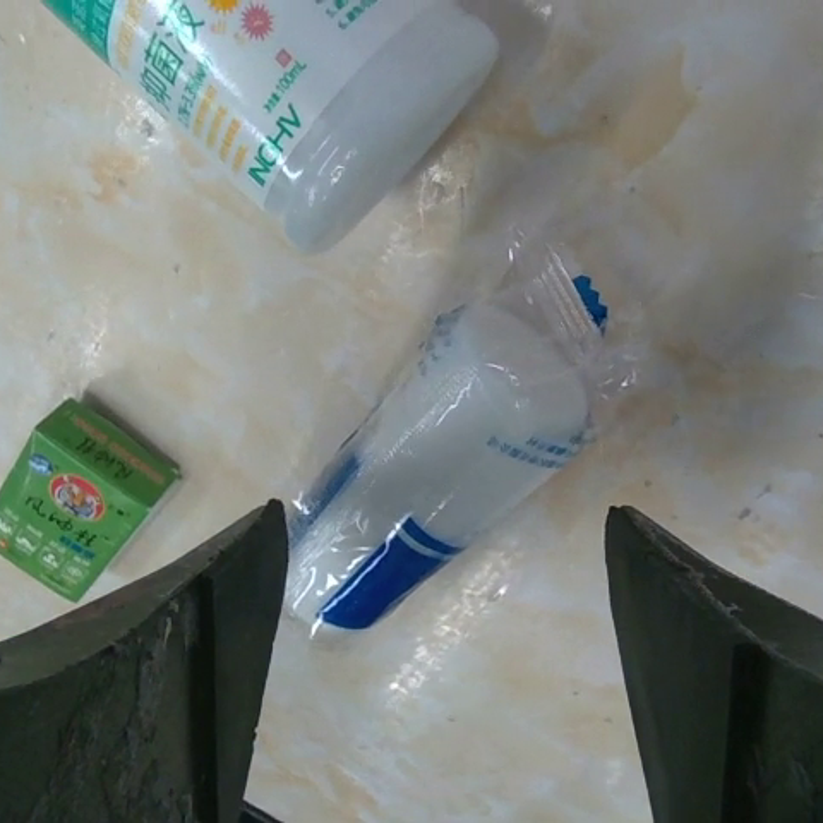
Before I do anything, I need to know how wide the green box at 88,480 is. about 3.4 cm
